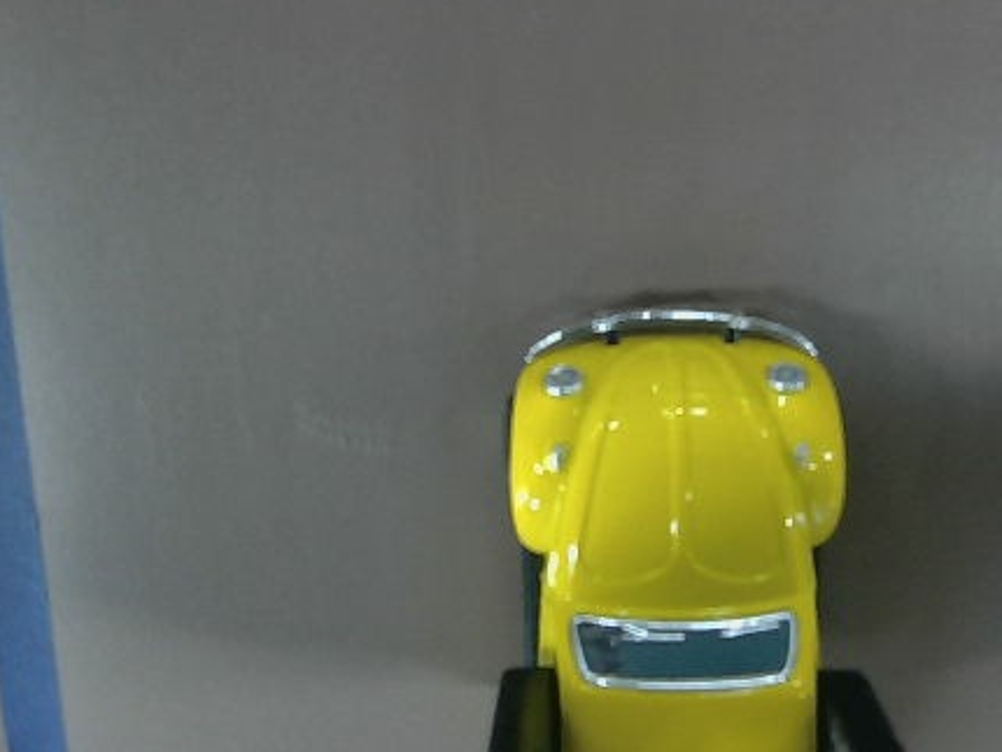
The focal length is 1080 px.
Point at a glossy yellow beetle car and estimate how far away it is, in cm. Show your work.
Location: (676, 448)
Edge pixels: (539, 605), (814, 605)
Size in pixels = 814 - 539 = 275 px
Real size ≈ 3.6 cm
Distance from the camera = focal length × real size / size in pixels = 1080 × 3.6 / 275 = 14.1 cm
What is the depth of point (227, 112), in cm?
15.8
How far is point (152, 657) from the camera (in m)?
0.172
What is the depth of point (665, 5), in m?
0.156
